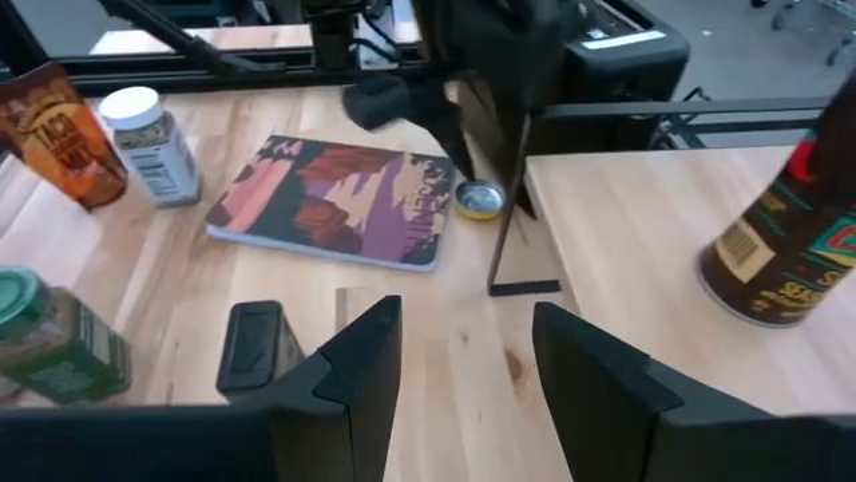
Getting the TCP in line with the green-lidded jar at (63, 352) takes 0.236 metres left and 0.099 metres down.
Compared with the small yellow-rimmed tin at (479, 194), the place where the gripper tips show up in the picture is lower.
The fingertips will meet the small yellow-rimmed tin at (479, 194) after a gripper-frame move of 0.038 metres right, 0.053 metres down and 0.337 metres forward.
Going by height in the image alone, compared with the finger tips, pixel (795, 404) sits lower.
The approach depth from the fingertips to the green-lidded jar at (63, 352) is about 0.126 metres.
